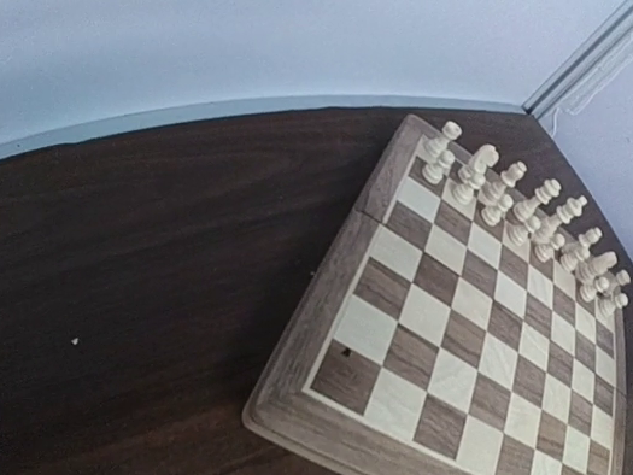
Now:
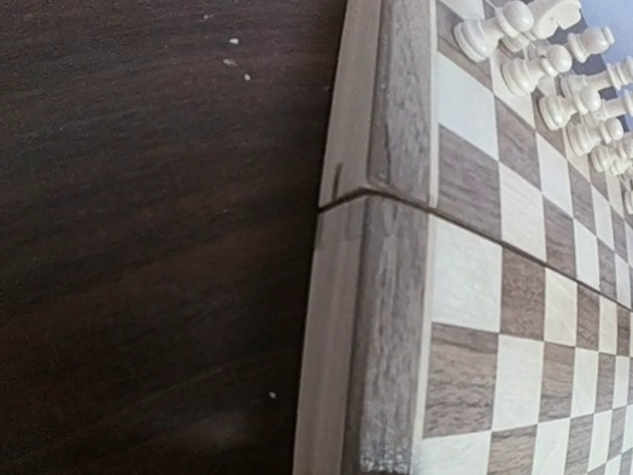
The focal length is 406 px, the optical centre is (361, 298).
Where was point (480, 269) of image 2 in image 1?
[443, 372]
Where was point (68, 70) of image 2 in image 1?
[241, 299]
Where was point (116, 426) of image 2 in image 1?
[278, 449]
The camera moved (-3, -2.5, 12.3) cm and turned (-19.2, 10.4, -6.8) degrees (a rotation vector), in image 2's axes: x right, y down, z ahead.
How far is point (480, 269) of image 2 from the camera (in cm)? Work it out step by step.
Match in image 1: (443, 372)
Lens distortion: small
With the camera's turn undone = (443, 372) rotated by (19.2, -10.4, 6.8) degrees = (366, 239)
Shift in x = 366 − 480 = -114 px
Pixels from centre = 366 − 361 = 5 px
Depth = (focal length × move right − pixels from centre × move ahead) / shift = (406 × (-3) − 5 × 12.3) / (-114) = (-1218 − 61.5) / (-114) = -1279.5 / (-114) = 11.2 cm
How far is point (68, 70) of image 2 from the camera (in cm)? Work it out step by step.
Match in image 1: (241, 299)
Lens distortion: too large to triangulate
Depth ≈ 7.0 cm
